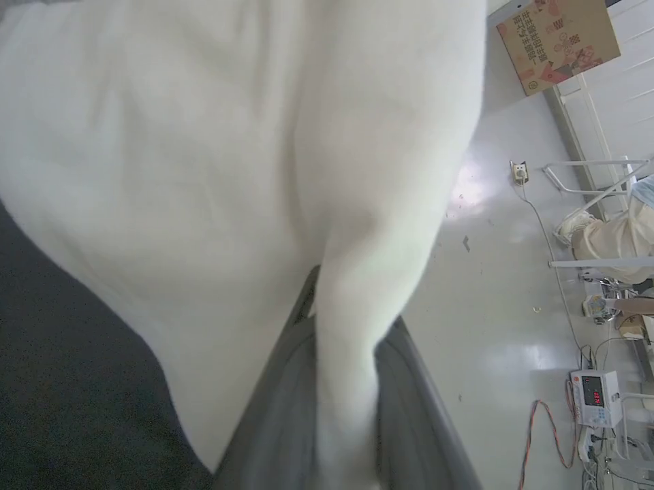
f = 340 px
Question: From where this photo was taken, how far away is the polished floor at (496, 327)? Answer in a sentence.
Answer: Along the camera's viewing axis, the polished floor at (496, 327) is 124 centimeters out.

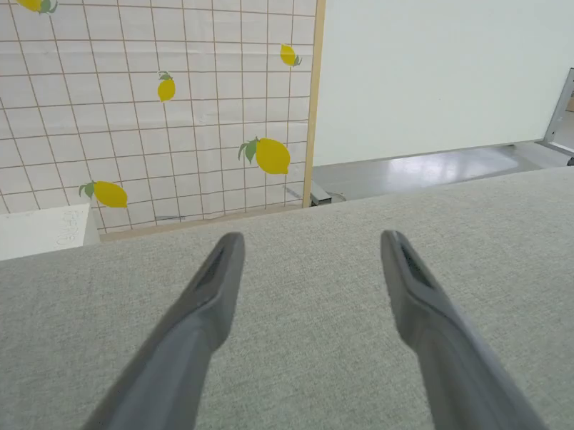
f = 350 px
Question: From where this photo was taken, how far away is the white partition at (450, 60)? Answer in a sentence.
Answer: Along the camera's viewing axis, the white partition at (450, 60) is 105 centimeters out.

